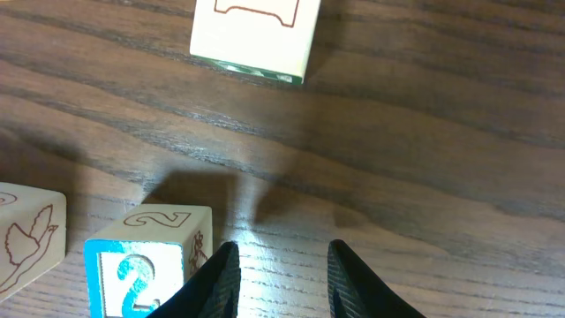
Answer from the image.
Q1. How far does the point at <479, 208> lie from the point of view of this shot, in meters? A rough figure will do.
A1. 0.10m

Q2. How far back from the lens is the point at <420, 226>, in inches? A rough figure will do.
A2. 4in

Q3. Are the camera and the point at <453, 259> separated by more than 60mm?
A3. Yes

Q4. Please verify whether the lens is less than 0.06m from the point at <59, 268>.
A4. No

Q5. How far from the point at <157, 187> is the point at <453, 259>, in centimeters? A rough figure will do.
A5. 12cm

